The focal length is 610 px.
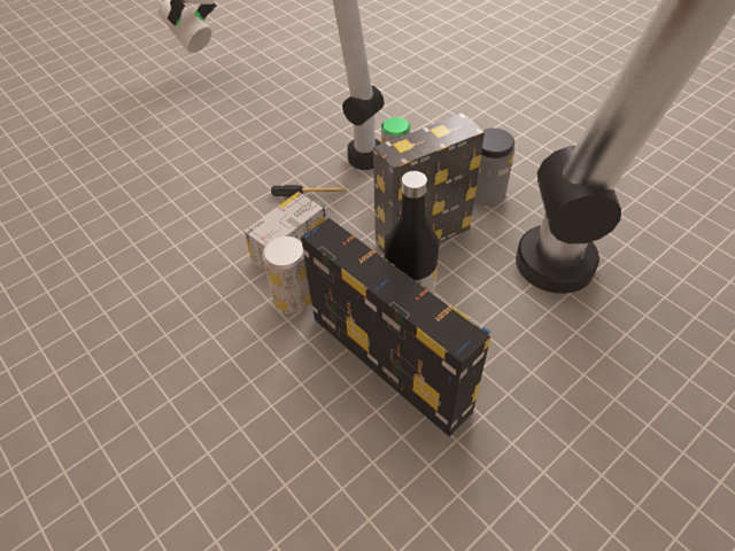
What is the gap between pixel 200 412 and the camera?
34.67 inches

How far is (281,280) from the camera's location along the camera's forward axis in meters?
0.92

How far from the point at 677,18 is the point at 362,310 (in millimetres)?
505

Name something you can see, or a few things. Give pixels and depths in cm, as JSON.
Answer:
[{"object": "jar", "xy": [494, 167], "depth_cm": 105.6}, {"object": "cup", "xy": [187, 29], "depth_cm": 129.0}, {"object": "can", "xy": [287, 274], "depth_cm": 90.7}, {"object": "screwdriver", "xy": [293, 188], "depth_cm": 115.1}]

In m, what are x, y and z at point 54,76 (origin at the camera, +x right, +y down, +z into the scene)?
(-0.753, -0.479, 1.456)

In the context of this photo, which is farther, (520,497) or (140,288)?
(140,288)

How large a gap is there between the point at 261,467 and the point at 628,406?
527mm

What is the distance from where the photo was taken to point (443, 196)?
3.251 ft

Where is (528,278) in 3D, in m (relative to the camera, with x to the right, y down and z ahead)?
(0.268, 0.005, 1.006)

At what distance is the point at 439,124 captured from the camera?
0.94 m

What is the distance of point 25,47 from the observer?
154.5 cm

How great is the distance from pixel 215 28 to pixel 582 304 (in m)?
1.18

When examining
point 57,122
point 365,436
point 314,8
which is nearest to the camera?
point 365,436

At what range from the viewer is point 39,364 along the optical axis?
3.085 feet

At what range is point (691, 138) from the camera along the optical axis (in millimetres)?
1245

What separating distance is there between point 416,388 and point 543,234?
1.106 ft

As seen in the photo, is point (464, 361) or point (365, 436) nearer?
point (464, 361)

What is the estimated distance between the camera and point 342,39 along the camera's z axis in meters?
1.02
